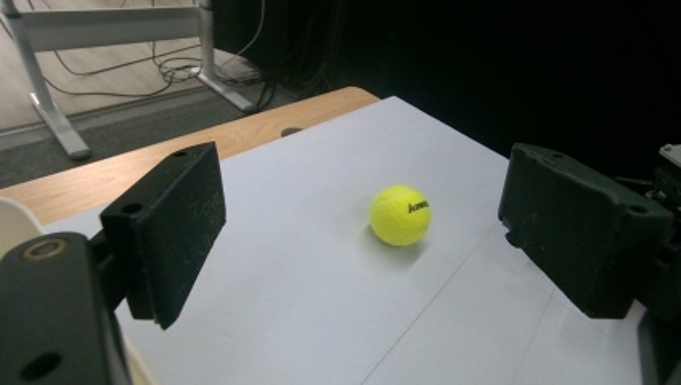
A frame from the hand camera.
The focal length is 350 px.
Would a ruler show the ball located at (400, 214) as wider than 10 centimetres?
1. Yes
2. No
2.
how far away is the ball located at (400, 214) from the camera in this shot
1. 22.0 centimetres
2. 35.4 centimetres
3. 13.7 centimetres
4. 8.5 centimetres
2.
